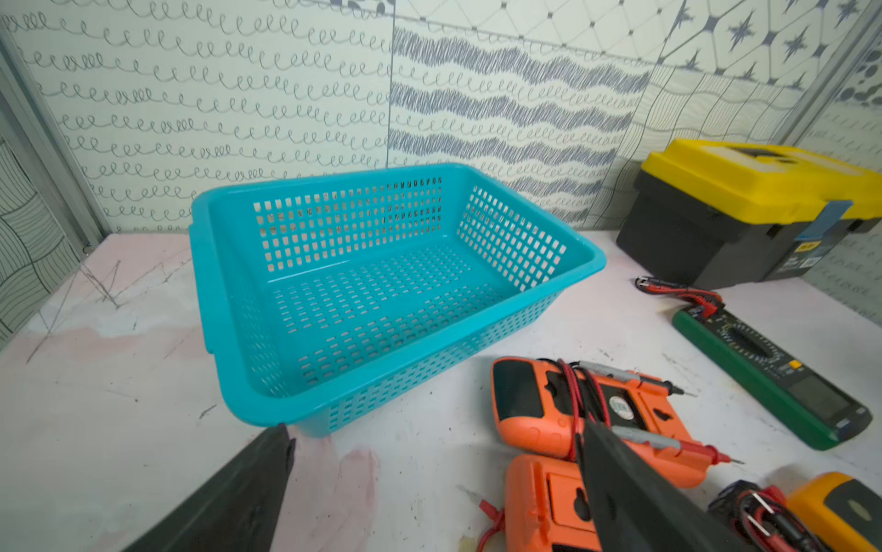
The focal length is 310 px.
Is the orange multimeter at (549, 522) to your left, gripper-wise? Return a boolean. False
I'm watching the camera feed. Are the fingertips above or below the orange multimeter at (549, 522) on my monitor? Above
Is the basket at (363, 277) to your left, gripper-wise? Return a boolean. True
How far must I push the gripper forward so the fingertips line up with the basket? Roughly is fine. 291 millimeters
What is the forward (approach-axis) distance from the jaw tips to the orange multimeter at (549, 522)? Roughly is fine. 38 millimeters
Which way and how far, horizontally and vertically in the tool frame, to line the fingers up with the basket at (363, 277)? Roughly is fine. 93 millimeters left; 101 millimeters down
